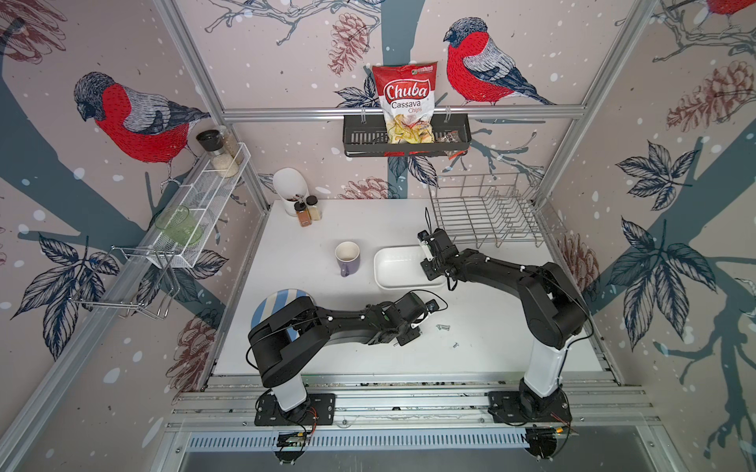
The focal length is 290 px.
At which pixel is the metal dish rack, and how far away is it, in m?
(499, 210), 1.129 m
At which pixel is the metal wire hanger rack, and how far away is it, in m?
(143, 281), 0.681 m
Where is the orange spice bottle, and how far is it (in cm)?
(305, 219), 113.0 cm
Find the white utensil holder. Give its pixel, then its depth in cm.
(292, 185), 112.9 cm
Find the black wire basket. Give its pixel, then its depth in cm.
(365, 137), 95.1 cm
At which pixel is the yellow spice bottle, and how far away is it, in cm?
(315, 213), 114.7 cm
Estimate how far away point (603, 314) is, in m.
0.917
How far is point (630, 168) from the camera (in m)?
0.796
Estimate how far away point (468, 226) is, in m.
1.138
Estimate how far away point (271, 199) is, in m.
1.260
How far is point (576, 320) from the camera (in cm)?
50.8
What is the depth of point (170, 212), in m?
0.714
